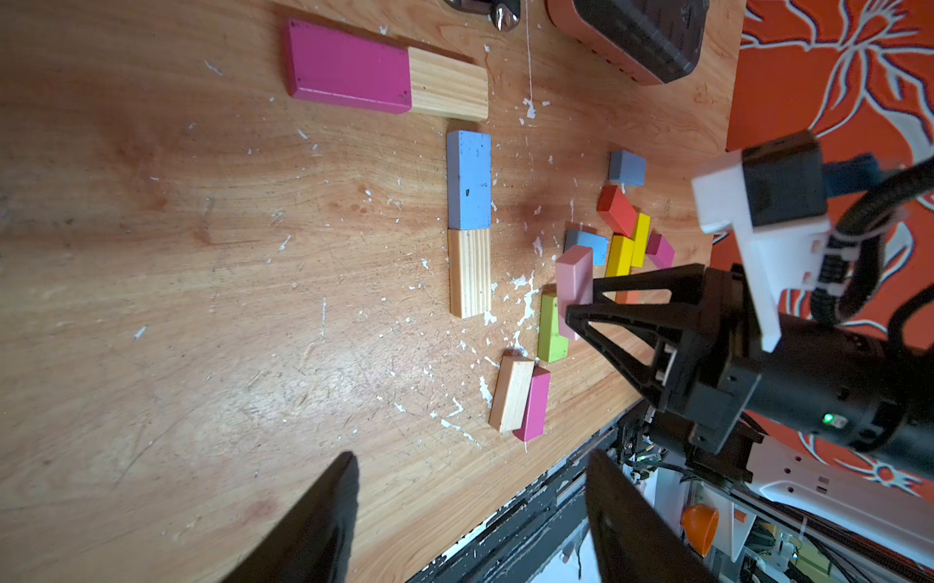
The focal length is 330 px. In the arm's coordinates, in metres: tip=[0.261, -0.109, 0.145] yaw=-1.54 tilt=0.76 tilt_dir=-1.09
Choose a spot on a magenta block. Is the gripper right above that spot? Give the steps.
Magenta block: pixel (349, 68)
Spot straight below the gripper: (331, 347)
Gap right in the picture ≈ 0.011 m
Gap up in the picture ≈ 0.137 m
Picture right, in the arm's axes = (cos(yaw), sin(yaw)) = (cos(-1.54), sin(-1.54)) = (0.031, -1.000)
Picture up, in the arm's axes = (-sin(yaw), cos(yaw)) = (1.000, 0.031)
Move = gap right × picture right + gap up × picture up = 0.011 × (0.031, -1.000) + 0.137 × (1.000, 0.031) = (0.137, -0.007) m
Target = tip + move = (0.261, -0.109) + (0.137, -0.007) = (0.398, -0.116) m
Length of the move = √(0.137² + (-0.007)²) = 0.137 m
Lined up (within 0.02 m)? 0.137 ≥ 0.02, so no
